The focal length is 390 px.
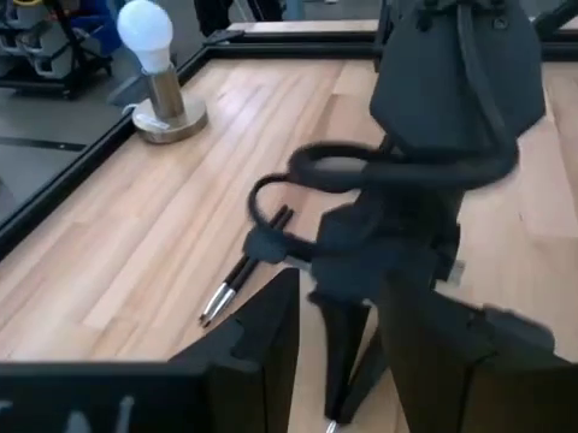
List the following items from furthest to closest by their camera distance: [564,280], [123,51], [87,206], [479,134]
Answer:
[123,51] > [87,206] > [564,280] > [479,134]

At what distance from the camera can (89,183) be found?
0.47 m

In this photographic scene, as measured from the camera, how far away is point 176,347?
0.972ft

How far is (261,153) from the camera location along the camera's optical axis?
46.7cm

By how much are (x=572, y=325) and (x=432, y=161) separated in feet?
0.64

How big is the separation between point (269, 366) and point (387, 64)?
15.3 cm

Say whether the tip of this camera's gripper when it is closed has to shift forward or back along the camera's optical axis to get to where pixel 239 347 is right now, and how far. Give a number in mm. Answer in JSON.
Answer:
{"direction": "back", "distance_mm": 45}

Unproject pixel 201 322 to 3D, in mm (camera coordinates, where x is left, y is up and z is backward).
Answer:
(68, -84, -308)

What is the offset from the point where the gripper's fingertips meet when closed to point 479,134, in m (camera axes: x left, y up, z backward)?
(-0.065, 0.054, -0.050)

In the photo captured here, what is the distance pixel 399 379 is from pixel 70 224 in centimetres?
42.0

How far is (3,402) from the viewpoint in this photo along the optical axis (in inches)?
1.41

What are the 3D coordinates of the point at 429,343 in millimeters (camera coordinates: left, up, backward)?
(-26, -23, -70)

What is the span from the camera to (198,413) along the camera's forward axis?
3.6 cm

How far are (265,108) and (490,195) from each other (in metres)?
0.32

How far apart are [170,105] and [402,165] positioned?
16.07 inches

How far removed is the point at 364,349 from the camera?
10.52 inches

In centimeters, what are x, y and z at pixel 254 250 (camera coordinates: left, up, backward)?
(2.5, -2.5, -28.4)

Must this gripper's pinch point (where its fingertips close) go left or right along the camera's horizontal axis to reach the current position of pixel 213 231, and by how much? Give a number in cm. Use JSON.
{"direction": "left", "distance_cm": 8.7}

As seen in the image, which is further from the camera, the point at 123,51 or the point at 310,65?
the point at 123,51

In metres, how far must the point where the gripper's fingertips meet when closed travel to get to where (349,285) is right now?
0.09

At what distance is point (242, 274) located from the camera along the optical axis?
1.097 ft

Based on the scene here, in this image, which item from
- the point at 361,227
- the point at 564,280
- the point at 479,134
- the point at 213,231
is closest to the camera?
the point at 479,134

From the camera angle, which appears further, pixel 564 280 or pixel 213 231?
pixel 213 231

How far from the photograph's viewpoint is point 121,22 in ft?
1.43

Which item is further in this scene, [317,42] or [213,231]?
[317,42]

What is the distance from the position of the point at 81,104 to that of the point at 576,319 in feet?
9.91

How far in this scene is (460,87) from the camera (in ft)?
0.54
